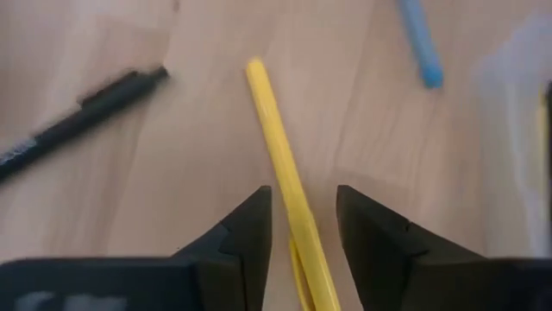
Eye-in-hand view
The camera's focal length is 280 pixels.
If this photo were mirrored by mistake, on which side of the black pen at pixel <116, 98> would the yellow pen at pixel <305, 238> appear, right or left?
left

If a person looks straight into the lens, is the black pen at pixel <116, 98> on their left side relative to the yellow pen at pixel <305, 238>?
no

